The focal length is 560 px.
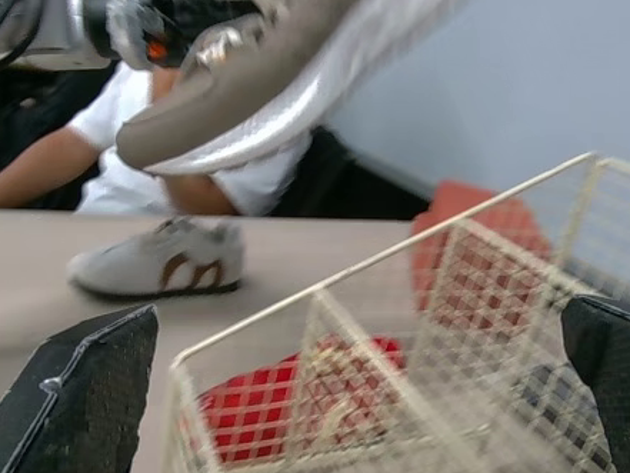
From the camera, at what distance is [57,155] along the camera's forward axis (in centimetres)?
102.7

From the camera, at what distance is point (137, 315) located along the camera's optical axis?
0.301 feet

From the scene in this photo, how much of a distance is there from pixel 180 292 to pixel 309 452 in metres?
0.235

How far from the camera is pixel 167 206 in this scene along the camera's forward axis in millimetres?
938

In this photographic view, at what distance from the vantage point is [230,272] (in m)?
0.511

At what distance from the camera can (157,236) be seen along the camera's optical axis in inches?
19.45

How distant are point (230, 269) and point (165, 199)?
0.473 m

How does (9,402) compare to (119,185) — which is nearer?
(9,402)

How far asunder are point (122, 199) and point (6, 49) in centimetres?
61.7

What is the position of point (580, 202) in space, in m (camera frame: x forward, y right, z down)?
(0.279, 0.133, -0.017)

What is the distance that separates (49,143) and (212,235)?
0.673 metres

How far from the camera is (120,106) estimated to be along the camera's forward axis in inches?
40.20

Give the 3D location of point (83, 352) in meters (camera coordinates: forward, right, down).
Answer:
(0.073, -0.031, 0.015)

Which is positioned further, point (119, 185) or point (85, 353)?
point (119, 185)

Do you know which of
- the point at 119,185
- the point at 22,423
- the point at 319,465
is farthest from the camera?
the point at 119,185

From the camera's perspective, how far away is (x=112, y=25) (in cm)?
36.7

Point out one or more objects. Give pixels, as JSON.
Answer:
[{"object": "white shirt", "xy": [125, 109]}]

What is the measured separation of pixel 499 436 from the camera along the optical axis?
1.164 feet
